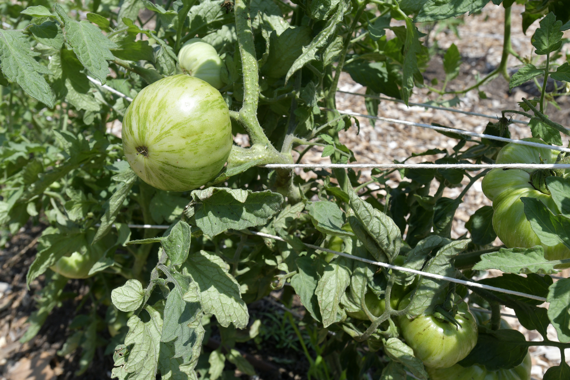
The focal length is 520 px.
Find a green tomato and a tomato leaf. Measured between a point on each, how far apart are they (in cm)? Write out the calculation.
Green tomato: pixel (177, 133), depth: about 31.3 cm
Tomato leaf: pixel (183, 317), depth: about 31.1 cm
Difference in the image plane: about 11.1 cm
Depth difference = 31.3 - 31.1 = 0.2 cm
Total distance = sqrt(difference in the image plane^2 + depth difference^2) = sqrt(11.1^2 + 0.2^2) = 11.1 cm
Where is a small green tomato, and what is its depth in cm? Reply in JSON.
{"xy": [201, 61], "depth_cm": 39.8}
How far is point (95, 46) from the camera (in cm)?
34.1
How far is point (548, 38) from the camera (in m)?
0.344
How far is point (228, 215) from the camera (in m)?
0.339
